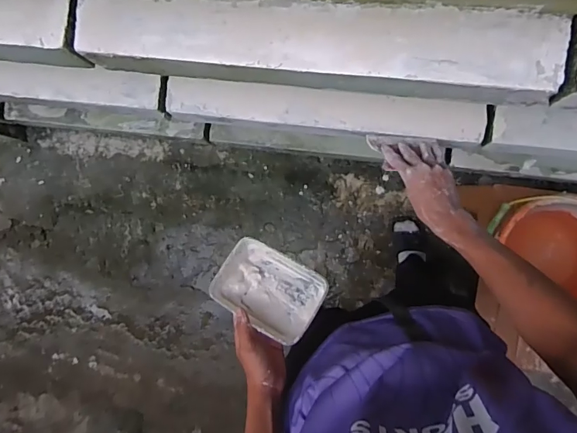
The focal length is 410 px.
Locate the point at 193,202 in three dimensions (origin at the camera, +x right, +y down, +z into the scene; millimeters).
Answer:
(-366, -56, 1604)

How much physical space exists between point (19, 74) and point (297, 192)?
0.942 metres

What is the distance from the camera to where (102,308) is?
1.610 m

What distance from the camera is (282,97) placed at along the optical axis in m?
0.780

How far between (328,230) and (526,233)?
656 millimetres

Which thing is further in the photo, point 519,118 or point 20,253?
point 20,253

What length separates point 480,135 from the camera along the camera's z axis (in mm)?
734

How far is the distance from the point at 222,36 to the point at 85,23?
18.8 centimetres

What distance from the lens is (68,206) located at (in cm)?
166.2

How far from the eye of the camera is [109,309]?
63.21 inches

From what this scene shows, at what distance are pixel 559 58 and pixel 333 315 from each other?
1.193 m

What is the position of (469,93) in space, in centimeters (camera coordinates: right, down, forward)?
(21.6, -14.7, 49.5)

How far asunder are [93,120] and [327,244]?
0.868 metres

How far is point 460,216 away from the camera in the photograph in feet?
1.948

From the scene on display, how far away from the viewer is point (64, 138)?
5.427 feet

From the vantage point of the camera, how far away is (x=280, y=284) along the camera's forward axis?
25.99 inches

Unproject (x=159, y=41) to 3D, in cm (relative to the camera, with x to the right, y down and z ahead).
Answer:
(-16.3, -22.1, 52.3)

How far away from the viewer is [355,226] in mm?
1521

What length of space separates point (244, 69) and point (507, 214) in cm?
63.2

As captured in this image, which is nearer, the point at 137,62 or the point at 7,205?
the point at 137,62

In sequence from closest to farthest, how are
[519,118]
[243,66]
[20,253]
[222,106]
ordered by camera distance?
[243,66] → [519,118] → [222,106] → [20,253]

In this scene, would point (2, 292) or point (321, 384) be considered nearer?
point (321, 384)

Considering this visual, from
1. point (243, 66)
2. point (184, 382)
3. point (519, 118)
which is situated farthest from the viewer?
point (184, 382)
